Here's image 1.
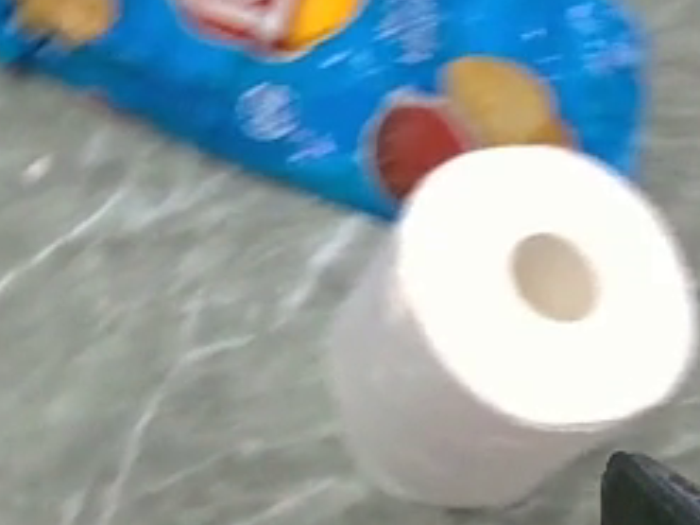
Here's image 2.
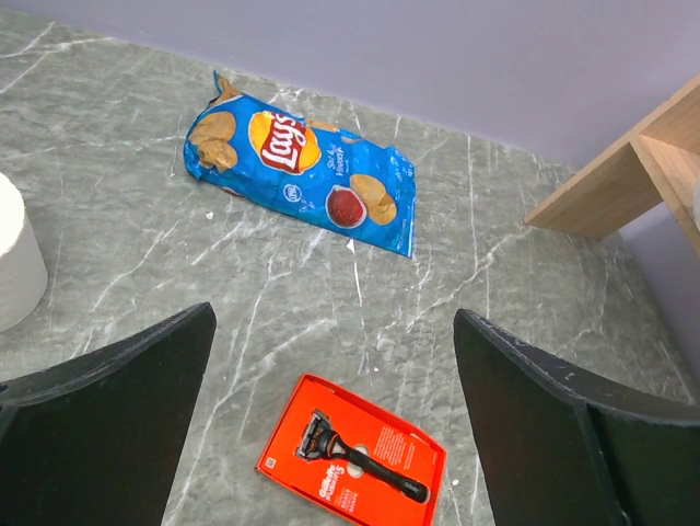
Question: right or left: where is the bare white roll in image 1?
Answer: right

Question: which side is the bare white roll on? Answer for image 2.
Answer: left

